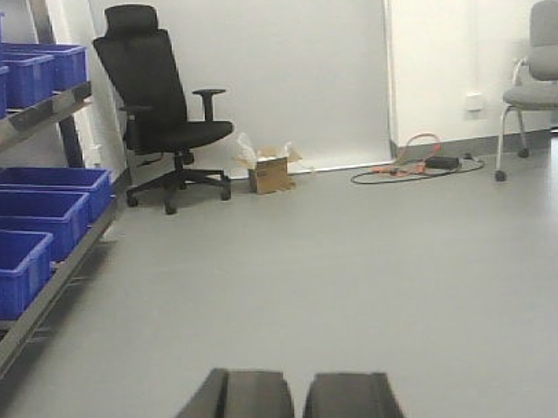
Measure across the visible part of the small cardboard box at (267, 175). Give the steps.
Real size ≈ 22.4 cm
Edges: (248, 179), (288, 172)
Size in pixels = √((288 - 248)² + (179 - 172)²) = 41 px
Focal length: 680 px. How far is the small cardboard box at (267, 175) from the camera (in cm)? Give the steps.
Distance = focal length · real size / size in pixels = 680 · 22.4 / 41 = 371.5 cm
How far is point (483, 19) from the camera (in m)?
3.77
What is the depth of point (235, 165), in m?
4.07
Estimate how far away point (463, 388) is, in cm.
178.5
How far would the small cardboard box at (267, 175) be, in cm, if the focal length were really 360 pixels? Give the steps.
Distance = focal length · real size / size in pixels = 360 · 22.4 / 41 = 196.7 cm
